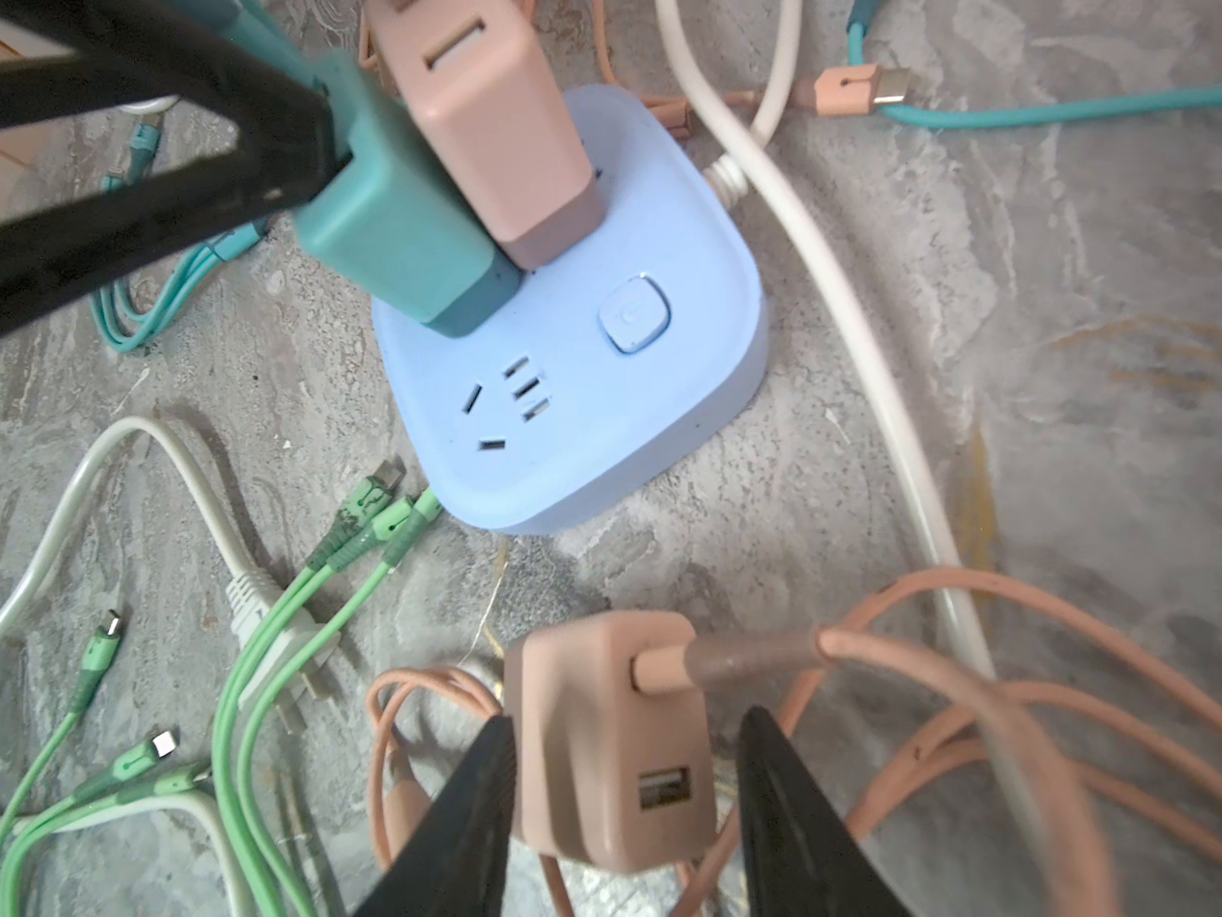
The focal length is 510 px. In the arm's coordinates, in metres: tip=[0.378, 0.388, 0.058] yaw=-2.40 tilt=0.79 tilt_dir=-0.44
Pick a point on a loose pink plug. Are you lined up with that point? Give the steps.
Loose pink plug: pixel (608, 793)
Where the gripper would land if lowered vertically: (610, 740)
Error right in the picture ~ 0.001 m
Error up in the picture ~ -0.006 m
Picture right, in the arm's axes = (cos(yaw), sin(yaw)) = (cos(-2.40), sin(-2.40)) = (-0.737, -0.675)
Picture up, in the arm's axes = (-sin(yaw), cos(yaw)) = (0.675, -0.737)
Move = error right * picture right + error up * picture up = 0.001 * (-0.737, -0.675) + (-0.006) * (0.675, -0.737) = (-0.005, 0.004) m
Goal = tip + move = (0.378, 0.388) + (-0.005, 0.004) = (0.373, 0.392) m
Length of the move = sqrt((-0.005)**2 + 0.004**2) = 0.006 m
Lined up (within 0.02 m)? 0.006 < 0.02, so yes
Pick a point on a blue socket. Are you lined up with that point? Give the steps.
Blue socket: pixel (615, 413)
Where the gripper would land if lowered vertically: (610, 740)
Error right in the picture ~ -0.002 m
Error up in the picture ~ 0.061 m
Picture right, in the arm's axes = (cos(yaw), sin(yaw)) = (cos(-2.40), sin(-2.40)) = (-0.737, -0.675)
Picture up, in the arm's axes = (-sin(yaw), cos(yaw)) = (0.675, -0.737)
Move = error right * picture right + error up * picture up = -0.002 * (-0.737, -0.675) + 0.061 * (0.675, -0.737) = (0.043, -0.044) m
Goal = tip + move = (0.378, 0.388) + (0.043, -0.044) = (0.421, 0.344) m
Length of the move = sqrt(0.043**2 + (-0.044)**2) = 0.062 m
Lined up (within 0.02 m)? 0.062 >= 0.02, so no
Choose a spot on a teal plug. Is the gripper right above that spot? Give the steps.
Teal plug: pixel (394, 238)
Where the gripper would land if lowered vertically: (610, 740)
Error right in the picture ~ -0.035 m
Error up in the picture ~ 0.088 m
Picture right, in the arm's axes = (cos(yaw), sin(yaw)) = (cos(-2.40), sin(-2.40)) = (-0.737, -0.675)
Picture up, in the arm's axes = (-sin(yaw), cos(yaw)) = (0.675, -0.737)
Move = error right * picture right + error up * picture up = -0.035 * (-0.737, -0.675) + 0.088 * (0.675, -0.737) = (0.085, -0.041) m
Goal = tip + move = (0.378, 0.388) + (0.085, -0.041) = (0.463, 0.347) m
Length of the move = sqrt(0.085**2 + (-0.041)**2) = 0.094 m
Lined up (within 0.02 m)? 0.094 >= 0.02, so no
